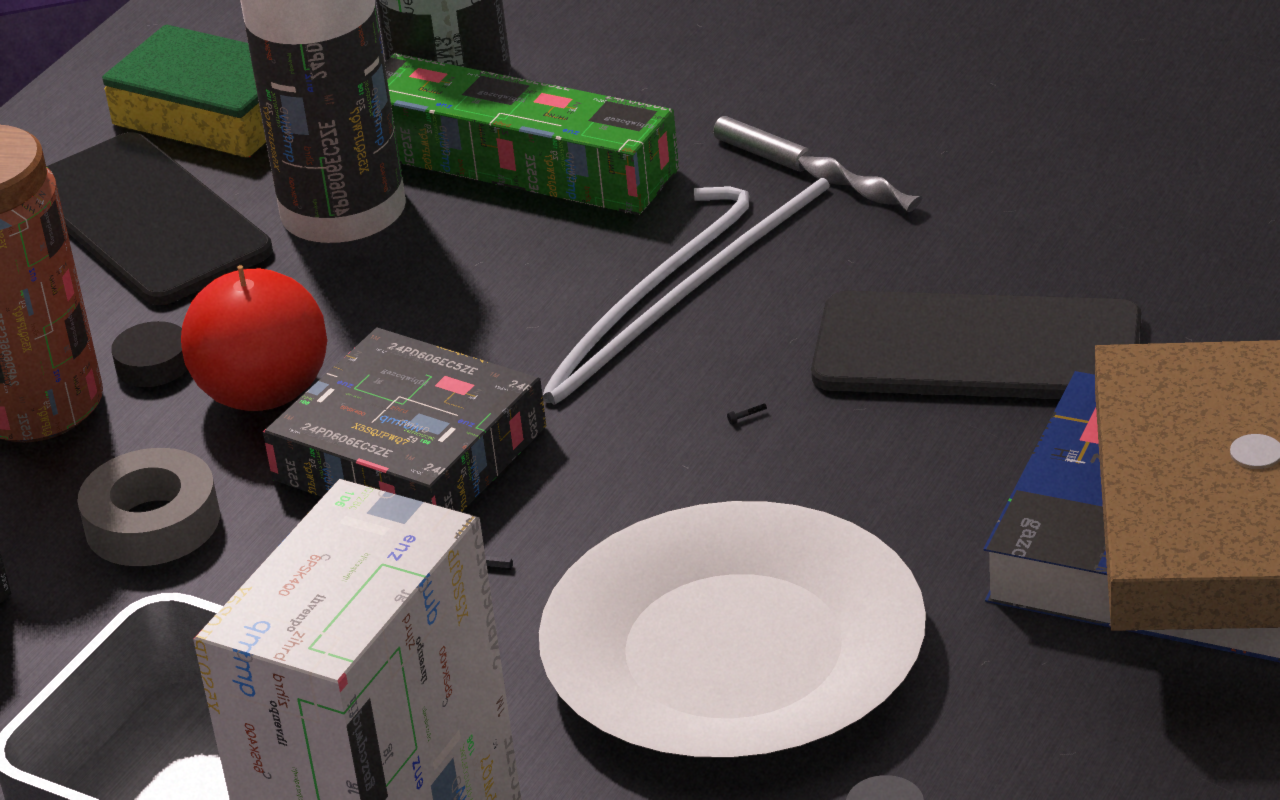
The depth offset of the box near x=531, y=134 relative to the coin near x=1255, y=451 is 29 cm.
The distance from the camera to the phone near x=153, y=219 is 165 cm.
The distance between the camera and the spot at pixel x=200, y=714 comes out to 135 cm.
